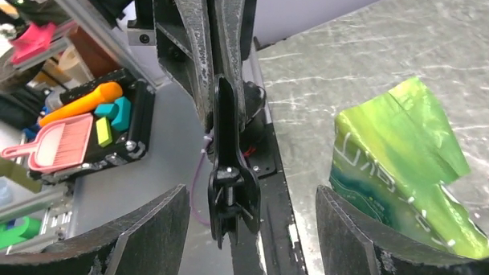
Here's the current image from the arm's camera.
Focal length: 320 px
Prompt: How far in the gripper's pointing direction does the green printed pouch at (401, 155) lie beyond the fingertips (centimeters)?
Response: 12.8 cm

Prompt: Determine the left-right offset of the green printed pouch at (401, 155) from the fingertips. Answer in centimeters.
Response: Right 14.9 cm

